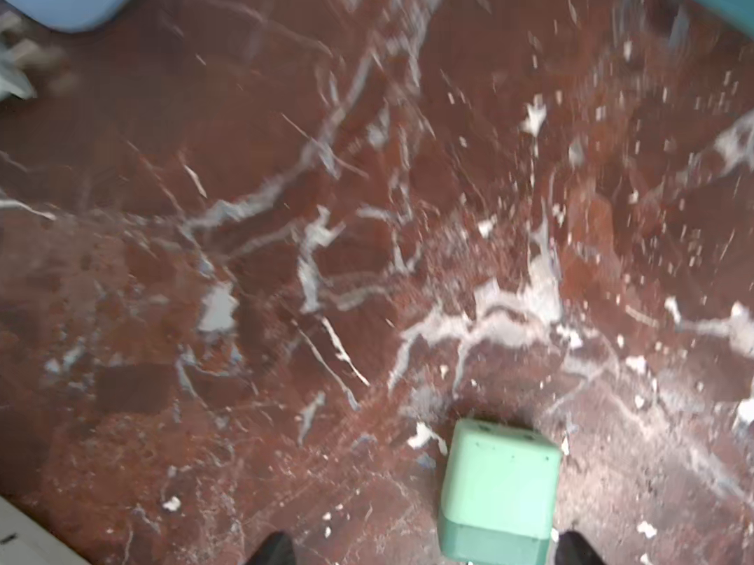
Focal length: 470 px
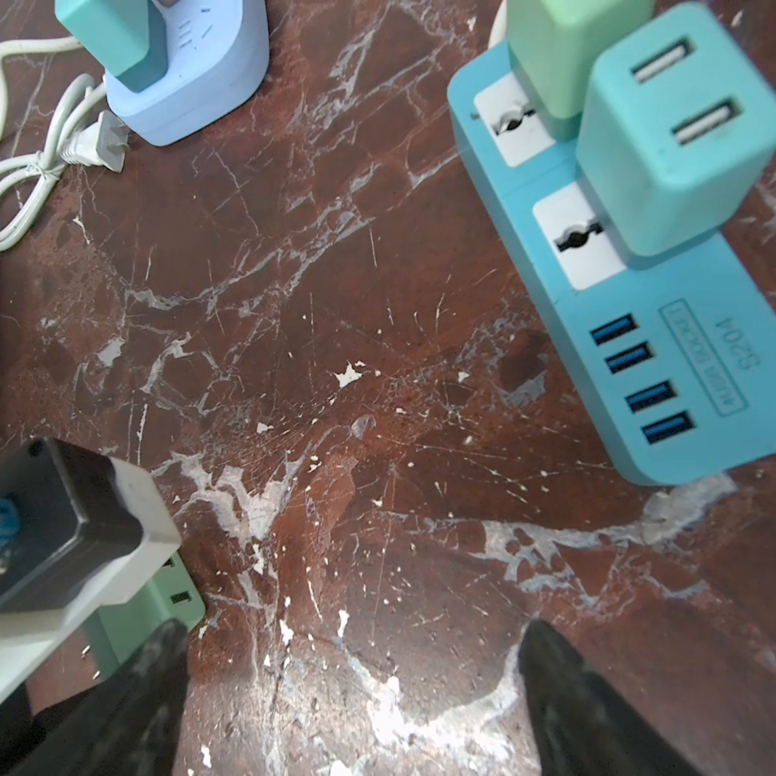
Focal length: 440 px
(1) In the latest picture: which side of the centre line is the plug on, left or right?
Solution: Right.
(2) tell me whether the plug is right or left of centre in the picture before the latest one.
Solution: Right.
